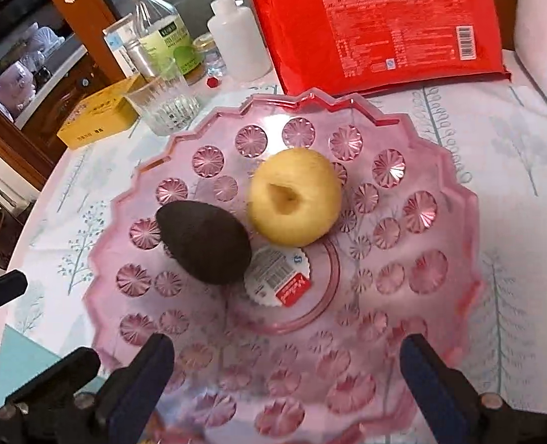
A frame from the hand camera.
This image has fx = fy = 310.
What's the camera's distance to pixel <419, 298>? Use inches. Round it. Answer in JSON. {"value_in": 6}
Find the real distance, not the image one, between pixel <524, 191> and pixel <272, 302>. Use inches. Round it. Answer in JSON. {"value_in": 10}
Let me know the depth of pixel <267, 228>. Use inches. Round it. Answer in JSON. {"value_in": 8}
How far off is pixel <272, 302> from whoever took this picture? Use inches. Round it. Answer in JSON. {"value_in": 9}
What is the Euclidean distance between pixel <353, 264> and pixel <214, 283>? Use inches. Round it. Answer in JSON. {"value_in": 4}
